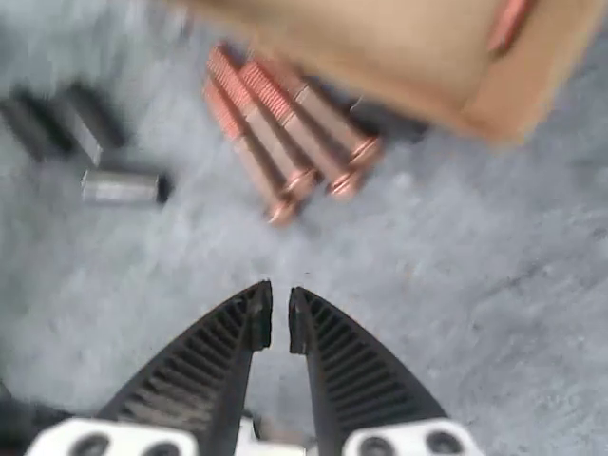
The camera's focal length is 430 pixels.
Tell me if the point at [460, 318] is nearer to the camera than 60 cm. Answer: Yes
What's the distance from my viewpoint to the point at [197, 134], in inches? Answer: I'd say 8.2 in.
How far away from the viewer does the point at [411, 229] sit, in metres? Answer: About 0.216 m.
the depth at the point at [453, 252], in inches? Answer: Approximately 8.7 in.
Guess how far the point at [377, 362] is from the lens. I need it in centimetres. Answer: It's roughly 9.7 cm from the lens.
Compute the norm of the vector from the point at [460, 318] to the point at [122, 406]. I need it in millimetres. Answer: Close to 193 mm.
